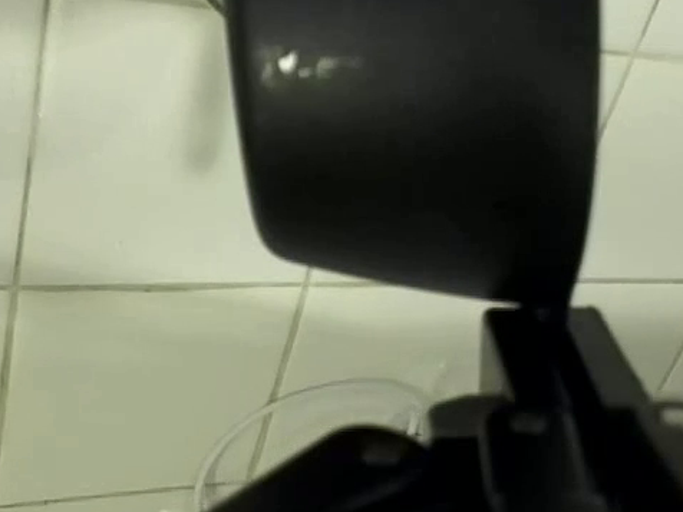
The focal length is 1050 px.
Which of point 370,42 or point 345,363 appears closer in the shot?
point 370,42

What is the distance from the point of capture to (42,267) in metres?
0.389

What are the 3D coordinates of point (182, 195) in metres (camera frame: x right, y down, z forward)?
(-0.059, -0.023, 0.393)

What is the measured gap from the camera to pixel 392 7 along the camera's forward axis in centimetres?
12.0

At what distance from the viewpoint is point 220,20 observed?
354 mm

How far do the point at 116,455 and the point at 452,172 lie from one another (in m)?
0.368

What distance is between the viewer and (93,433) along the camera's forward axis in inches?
17.74

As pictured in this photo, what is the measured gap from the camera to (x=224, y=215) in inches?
15.98

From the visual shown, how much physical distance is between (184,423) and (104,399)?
1.65 inches

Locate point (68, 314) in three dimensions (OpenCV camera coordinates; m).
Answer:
(-0.105, 0.023, 0.407)

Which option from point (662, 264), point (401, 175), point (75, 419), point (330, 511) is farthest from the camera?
point (662, 264)

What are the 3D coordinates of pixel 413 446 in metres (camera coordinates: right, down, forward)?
(0.008, 0.022, 0.122)

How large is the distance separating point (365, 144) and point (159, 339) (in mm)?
317

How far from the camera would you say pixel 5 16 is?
0.326m

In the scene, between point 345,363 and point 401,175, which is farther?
point 345,363

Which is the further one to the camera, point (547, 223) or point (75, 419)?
point (75, 419)

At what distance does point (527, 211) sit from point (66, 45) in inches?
9.64

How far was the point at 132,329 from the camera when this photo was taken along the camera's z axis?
0.423 m

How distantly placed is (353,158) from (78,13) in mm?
231

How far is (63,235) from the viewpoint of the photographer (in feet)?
1.260

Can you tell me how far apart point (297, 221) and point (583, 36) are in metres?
0.044

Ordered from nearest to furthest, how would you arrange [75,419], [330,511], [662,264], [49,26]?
[330,511] → [49,26] → [75,419] → [662,264]

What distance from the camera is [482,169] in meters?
0.127
